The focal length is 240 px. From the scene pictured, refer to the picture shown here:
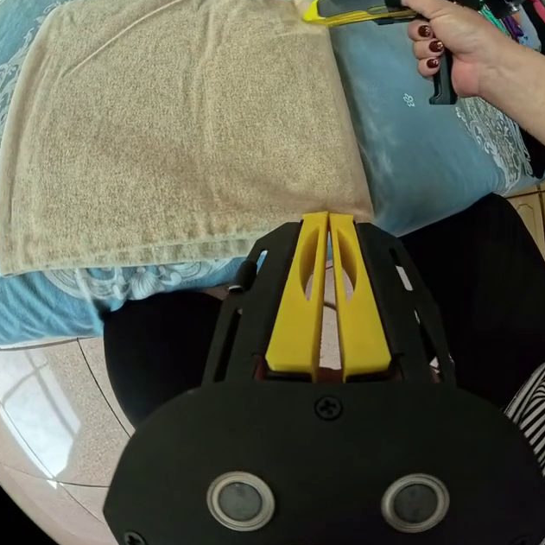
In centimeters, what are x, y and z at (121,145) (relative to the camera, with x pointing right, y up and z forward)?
(-16.5, 11.9, 20.8)

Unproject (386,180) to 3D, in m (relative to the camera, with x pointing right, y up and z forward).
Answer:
(0.198, 0.161, 0.370)

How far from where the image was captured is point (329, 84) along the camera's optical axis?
27.3cm

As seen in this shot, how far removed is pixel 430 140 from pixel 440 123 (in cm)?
8.6

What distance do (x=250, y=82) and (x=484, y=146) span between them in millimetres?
699

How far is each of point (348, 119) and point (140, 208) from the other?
289 mm

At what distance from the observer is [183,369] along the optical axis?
266 millimetres

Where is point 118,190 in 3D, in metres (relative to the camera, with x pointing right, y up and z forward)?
(-0.155, 0.071, 0.208)

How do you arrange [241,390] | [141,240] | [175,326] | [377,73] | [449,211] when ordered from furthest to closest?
[449,211]
[377,73]
[175,326]
[141,240]
[241,390]

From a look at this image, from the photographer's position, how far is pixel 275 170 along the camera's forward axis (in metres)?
0.259

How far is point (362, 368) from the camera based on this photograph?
0.212 feet

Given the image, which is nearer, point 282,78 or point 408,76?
point 282,78

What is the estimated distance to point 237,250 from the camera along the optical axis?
264 millimetres

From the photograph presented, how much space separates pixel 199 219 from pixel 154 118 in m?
0.127

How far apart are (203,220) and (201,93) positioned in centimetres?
15.3

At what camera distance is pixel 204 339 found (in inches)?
11.53

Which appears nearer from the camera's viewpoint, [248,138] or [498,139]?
[248,138]

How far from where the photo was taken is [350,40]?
0.316 metres

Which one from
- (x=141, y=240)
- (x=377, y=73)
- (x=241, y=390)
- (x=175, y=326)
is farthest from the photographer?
(x=377, y=73)

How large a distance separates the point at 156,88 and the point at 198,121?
0.225 feet

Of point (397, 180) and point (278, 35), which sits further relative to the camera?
point (397, 180)

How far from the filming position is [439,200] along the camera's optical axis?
42.2 cm

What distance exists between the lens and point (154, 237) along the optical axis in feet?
0.723
